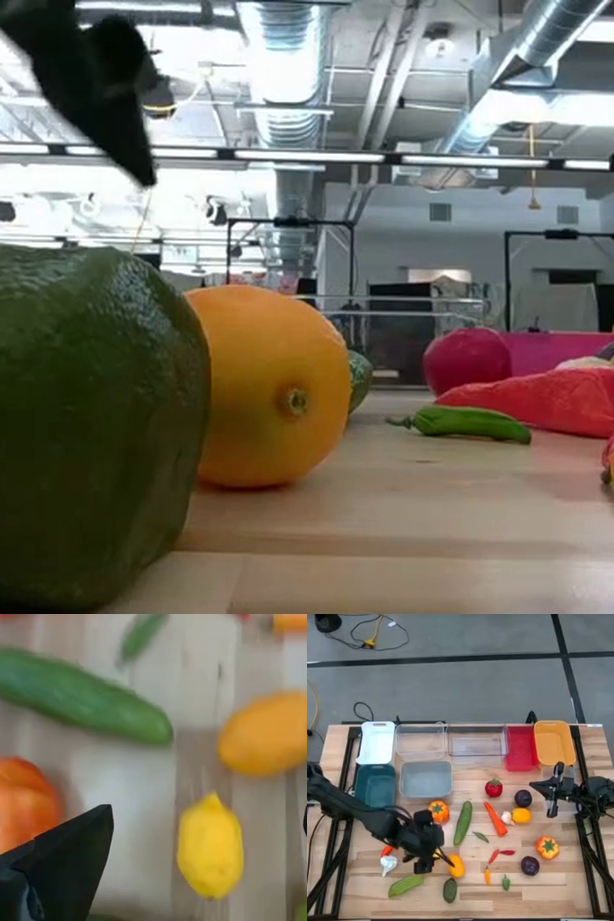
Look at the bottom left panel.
Input: What's the depth of the orange mango-shaped fruit seen at [272, 732] in this frame? Roughly is fine. Write numbers in words.
Output: Eighteen centimetres
Input: If you want to line up with the orange mango-shaped fruit seen at [272, 732], is it a left or a right move?
Output: Right
Input: If the gripper were to line up with the long cucumber seen at [62, 692], would it shift left or right?
Output: Left
Input: For this frame, decide whether the end effector is aligned with the small yellow lemon seen at [211, 844] to within 3 centimetres.
Output: No
Input: Forward gap along the approach axis between gripper tips and the small yellow lemon seen at [211, 844]? Roughly is fine. Write numbers in words.
Output: Five centimetres
Input: Along the approach axis only, how far from the fingertips to the long cucumber seen at [62, 692]? Roughly is fine. Write numbers in words.
Output: Eleven centimetres
